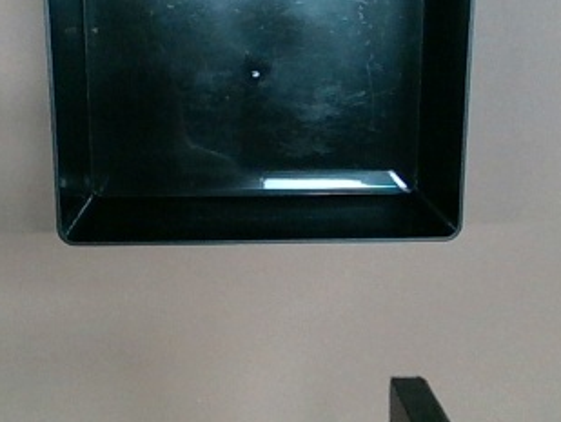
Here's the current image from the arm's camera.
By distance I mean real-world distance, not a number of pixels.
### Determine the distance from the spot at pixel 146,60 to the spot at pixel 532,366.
48.2 cm

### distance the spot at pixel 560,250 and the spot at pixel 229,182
32.4 cm

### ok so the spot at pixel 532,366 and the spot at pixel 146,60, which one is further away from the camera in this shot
the spot at pixel 532,366

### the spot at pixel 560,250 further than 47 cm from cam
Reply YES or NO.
YES

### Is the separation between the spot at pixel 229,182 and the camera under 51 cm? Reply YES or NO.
NO

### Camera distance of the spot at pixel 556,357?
73.3 cm

